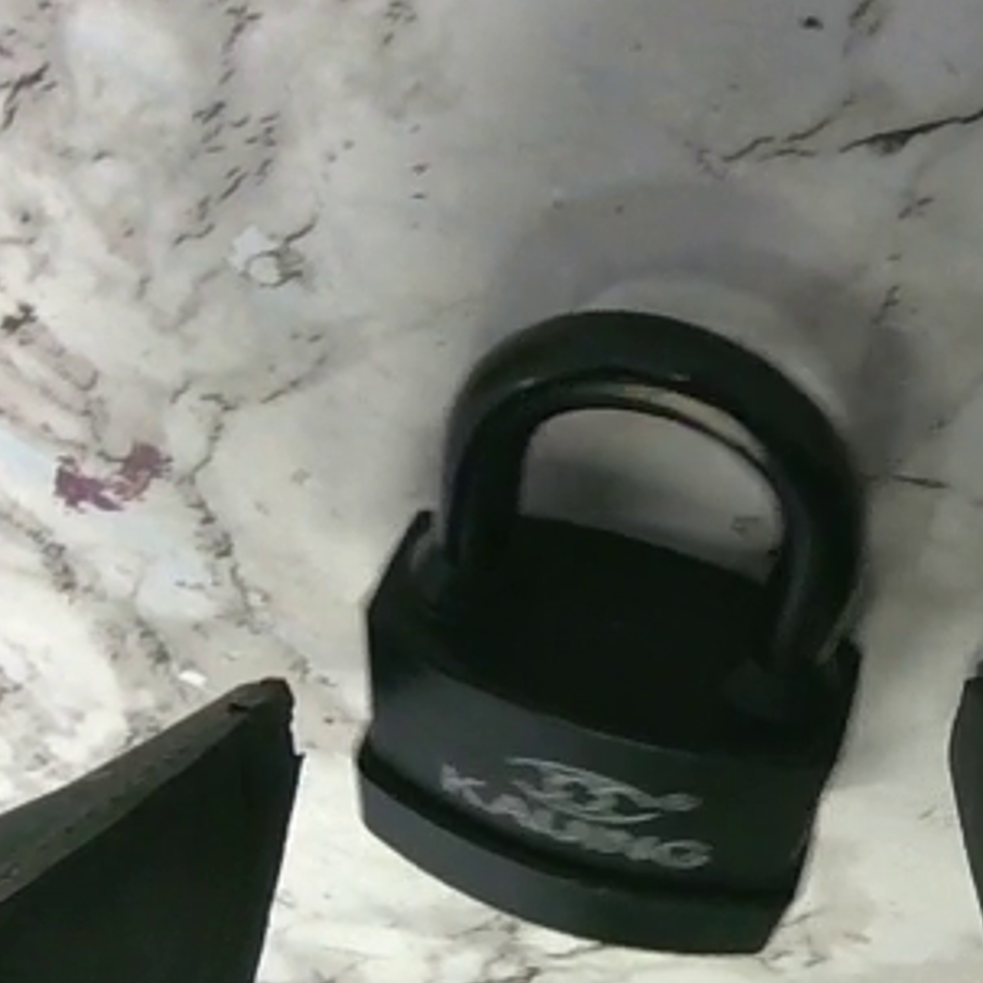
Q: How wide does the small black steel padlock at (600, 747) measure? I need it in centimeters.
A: Approximately 5.3 cm.
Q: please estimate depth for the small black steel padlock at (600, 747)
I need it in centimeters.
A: About 13.0 cm from the camera.
